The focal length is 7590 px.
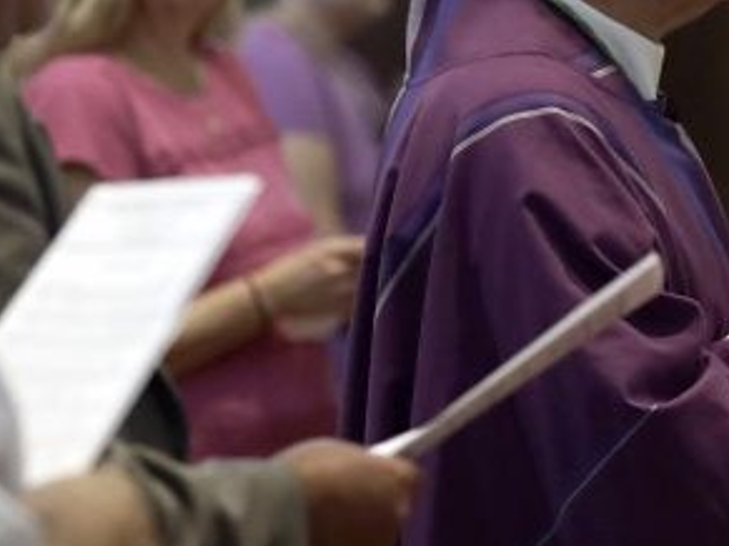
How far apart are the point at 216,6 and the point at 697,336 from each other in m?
3.39

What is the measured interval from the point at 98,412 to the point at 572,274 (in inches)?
93.0

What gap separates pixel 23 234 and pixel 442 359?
5.32 feet

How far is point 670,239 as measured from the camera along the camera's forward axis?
6.23 meters

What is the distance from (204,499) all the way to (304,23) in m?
9.42

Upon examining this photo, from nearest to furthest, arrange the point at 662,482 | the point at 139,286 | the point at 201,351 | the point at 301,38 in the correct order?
the point at 139,286 < the point at 662,482 < the point at 201,351 < the point at 301,38

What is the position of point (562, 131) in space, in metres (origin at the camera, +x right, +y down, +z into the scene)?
(0.16, -0.12, 6.17)

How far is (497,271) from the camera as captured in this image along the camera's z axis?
6093mm

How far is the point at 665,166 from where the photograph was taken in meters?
6.36

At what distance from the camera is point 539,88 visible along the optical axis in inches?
246

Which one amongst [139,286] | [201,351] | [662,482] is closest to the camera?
[139,286]

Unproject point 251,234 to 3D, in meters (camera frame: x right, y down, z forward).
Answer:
(-0.13, -0.05, 8.95)

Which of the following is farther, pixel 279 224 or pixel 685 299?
pixel 279 224

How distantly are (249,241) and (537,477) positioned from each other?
112 inches

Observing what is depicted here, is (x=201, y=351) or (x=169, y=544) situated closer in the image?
(x=169, y=544)

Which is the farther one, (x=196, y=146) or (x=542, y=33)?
(x=196, y=146)

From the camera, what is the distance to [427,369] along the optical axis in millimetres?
6193

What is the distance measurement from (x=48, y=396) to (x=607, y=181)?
238cm

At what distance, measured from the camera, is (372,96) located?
14224mm

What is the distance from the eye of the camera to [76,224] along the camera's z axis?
159 inches

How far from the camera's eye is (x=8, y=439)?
141 inches

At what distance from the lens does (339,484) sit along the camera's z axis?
13.5 ft

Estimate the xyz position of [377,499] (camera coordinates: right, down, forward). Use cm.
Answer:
(1, 12, 416)
